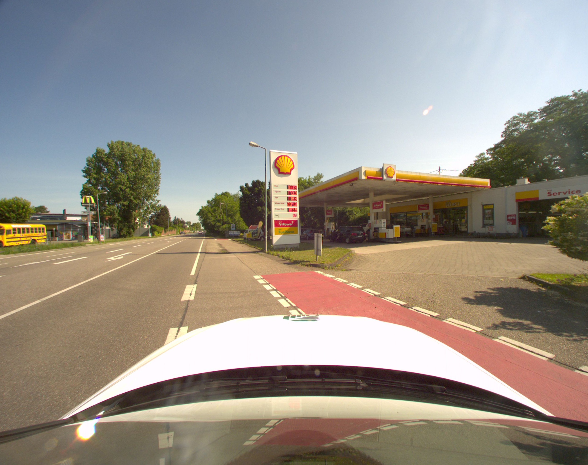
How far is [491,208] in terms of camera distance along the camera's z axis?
21.0 metres

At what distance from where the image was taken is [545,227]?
222 inches

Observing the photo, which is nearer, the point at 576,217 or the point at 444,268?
the point at 576,217

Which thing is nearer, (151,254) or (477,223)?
(151,254)

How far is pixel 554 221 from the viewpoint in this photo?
5241 mm

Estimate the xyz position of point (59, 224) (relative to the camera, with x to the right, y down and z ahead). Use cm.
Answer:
(-5683, -146, 5244)

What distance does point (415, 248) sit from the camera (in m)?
14.9

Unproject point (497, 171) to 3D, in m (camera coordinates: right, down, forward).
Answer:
(43.43, -12.76, 47.94)

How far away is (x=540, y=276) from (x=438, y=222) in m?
20.7

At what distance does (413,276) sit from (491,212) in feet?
65.4

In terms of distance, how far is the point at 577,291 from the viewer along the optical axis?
4.84 metres

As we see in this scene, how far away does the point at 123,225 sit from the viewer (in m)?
59.9

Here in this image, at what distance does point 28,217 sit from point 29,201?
7.52 feet

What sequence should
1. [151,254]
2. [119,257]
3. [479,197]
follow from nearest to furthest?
[119,257]
[151,254]
[479,197]

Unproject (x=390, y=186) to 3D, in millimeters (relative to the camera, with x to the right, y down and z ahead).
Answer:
(7813, -3721, 18499)

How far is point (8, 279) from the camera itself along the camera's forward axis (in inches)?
283

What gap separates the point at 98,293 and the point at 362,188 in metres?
17.9

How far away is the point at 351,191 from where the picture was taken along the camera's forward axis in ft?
68.1

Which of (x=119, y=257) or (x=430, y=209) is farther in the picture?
(x=430, y=209)

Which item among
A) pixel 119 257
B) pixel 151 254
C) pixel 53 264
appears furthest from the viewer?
pixel 151 254

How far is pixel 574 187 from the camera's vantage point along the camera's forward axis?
16.1 meters

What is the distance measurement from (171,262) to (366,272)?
9264 mm

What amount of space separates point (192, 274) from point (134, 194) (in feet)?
215
